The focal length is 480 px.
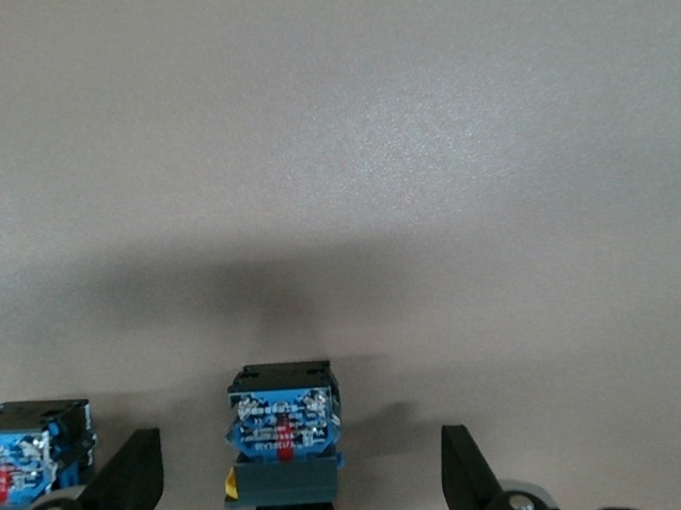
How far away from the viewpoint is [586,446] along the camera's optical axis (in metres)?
0.181

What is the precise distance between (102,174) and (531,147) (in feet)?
0.505

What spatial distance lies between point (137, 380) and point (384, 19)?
6.24 inches

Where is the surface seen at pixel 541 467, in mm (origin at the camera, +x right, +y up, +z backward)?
(77, -82, -182)

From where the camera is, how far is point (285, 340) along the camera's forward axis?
0.176 m

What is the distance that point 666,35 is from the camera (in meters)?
0.169

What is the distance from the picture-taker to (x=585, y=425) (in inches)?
7.11

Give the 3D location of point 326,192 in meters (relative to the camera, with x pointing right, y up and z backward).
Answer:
(-0.005, 0.022, -0.171)

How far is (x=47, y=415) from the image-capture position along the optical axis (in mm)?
165

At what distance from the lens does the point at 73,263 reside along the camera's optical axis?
171 mm

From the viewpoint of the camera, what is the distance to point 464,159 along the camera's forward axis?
17.2cm

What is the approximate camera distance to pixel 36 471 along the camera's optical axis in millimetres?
151

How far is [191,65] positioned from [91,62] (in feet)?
0.115

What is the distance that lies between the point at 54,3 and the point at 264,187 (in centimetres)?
9.6

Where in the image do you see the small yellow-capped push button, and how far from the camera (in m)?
(285, 439), 0.154 m
